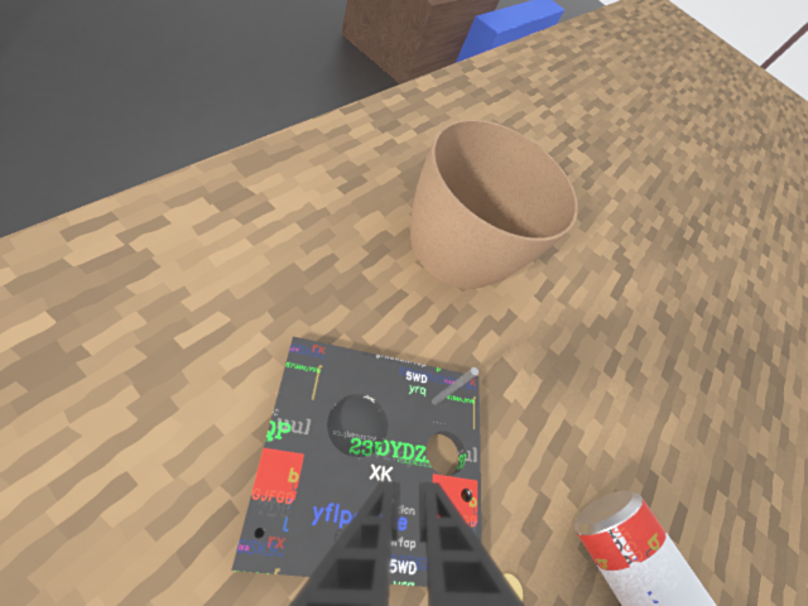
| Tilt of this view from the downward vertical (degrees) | 35 deg |
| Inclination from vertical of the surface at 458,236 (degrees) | 5 deg |
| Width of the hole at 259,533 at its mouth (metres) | 0.006 meters |
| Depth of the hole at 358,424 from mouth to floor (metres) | 0.010 meters |
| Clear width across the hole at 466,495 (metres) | 0.009 meters |
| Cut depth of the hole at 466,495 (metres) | 0.011 meters |
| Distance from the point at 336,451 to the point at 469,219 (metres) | 0.190 meters |
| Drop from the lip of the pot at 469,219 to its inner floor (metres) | 0.096 meters |
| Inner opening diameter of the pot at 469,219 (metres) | 0.131 meters |
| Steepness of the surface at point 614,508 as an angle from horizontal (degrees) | 89 deg |
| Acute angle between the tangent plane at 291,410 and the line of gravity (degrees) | 90 deg |
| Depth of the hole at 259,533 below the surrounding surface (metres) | 0.006 meters |
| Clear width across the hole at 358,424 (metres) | 0.044 meters |
